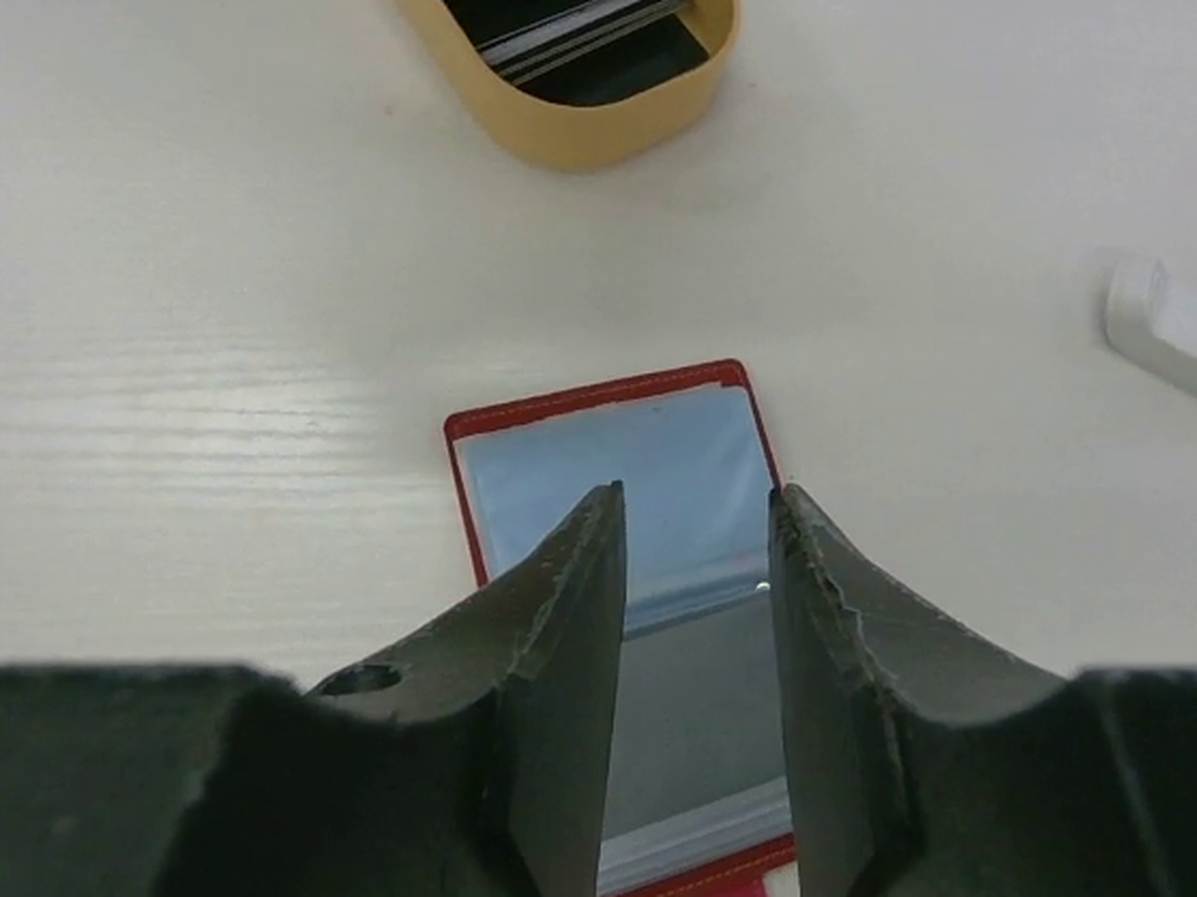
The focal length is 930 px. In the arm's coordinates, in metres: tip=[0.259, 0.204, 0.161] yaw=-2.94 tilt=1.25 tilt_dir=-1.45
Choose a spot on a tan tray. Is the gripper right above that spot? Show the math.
Tan tray: at (560, 136)
Going straight down, the gripper lands at: (576, 615)
Error right in the image ~ -0.017 m
Error up in the image ~ 0.153 m
Image right, in the arm's axes = (cos(yaw), sin(yaw)) = (cos(-2.94), sin(-2.94)) = (-0.980, -0.200)
Image up, in the arm's axes = (-sin(yaw), cos(yaw)) = (0.200, -0.980)
Move = error right * image right + error up * image up = -0.017 * (-0.980, -0.200) + 0.153 * (0.200, -0.980) = (0.047, -0.147) m
New position = tip + move = (0.259, 0.204) + (0.047, -0.147) = (0.306, 0.057) m
Length of the move = sqrt(0.047**2 + (-0.147)**2) = 0.154 m
Lined up (within 0.02 m)? 0.154 >= 0.02, so no
